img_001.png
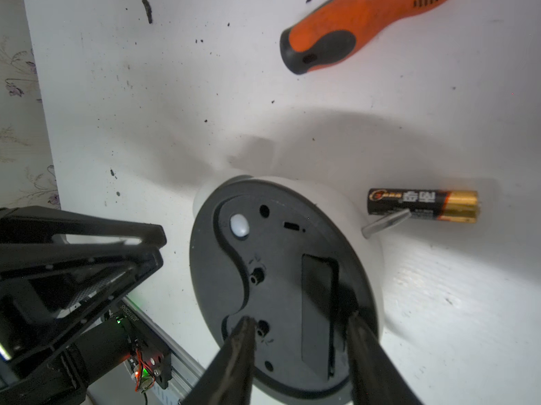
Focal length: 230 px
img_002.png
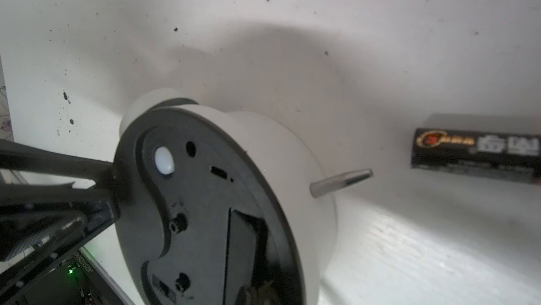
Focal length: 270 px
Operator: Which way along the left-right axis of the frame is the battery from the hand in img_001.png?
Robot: right
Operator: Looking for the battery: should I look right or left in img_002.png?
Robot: right
